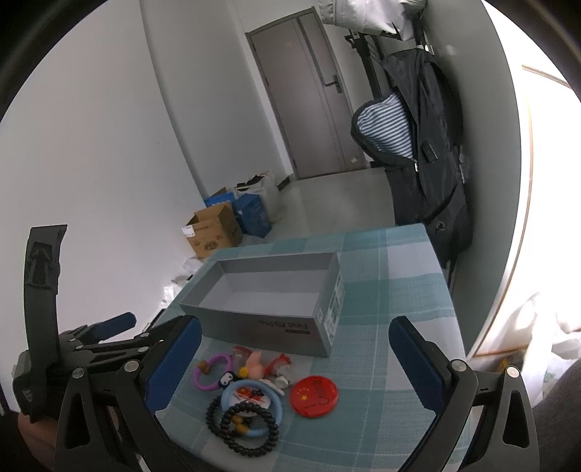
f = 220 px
Q: So how far away from us is the red round badge located at column 315, row 396 in this picture? Answer in a sentence.
A: Its depth is about 16.3 centimetres.
Q: Going by depth from the camera, is the spot at column 253, row 384 the nearer one relative to the spot at column 476, row 254?
A: yep
Q: At what distance from the camera does the spot at column 294, row 445 appear? Answer in a sentence.
A: The spot at column 294, row 445 sits about 13.1 centimetres away.
